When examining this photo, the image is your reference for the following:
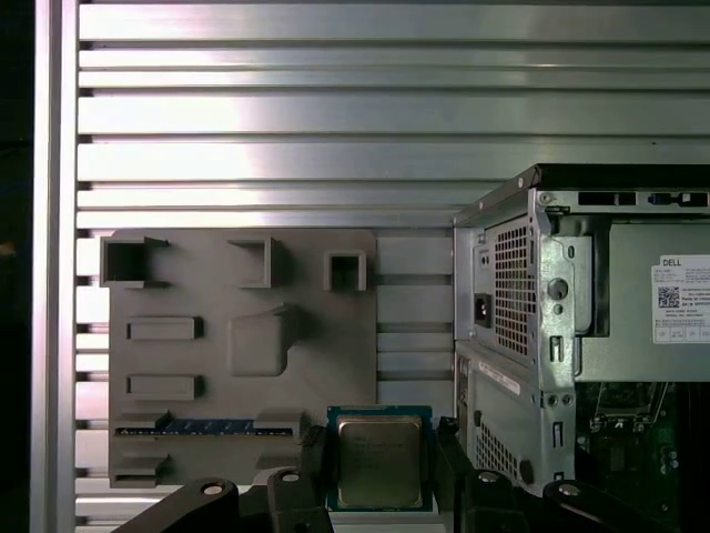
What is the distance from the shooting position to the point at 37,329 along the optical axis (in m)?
0.36

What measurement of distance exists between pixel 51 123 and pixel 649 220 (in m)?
0.44

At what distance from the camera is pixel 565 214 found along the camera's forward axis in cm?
19.9

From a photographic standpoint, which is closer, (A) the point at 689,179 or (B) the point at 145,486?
(A) the point at 689,179

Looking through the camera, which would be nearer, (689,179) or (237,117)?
(689,179)

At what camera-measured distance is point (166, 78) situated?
0.37 m

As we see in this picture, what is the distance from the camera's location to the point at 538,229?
197mm

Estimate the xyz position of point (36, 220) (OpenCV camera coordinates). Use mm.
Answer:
(-267, -44, 366)

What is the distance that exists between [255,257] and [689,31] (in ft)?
1.35

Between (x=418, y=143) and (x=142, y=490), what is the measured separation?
369mm

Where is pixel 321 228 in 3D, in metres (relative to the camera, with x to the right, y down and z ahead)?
(-0.027, -0.037, 0.367)

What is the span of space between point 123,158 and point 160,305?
0.13 meters

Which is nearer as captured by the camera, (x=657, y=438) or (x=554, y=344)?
(x=554, y=344)

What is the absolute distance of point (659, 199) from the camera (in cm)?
19.9

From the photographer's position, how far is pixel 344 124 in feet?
1.21

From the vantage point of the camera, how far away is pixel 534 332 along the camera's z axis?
201mm

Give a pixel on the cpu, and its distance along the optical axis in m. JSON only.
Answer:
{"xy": [379, 462], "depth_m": 0.152}

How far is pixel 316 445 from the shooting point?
13.8 cm
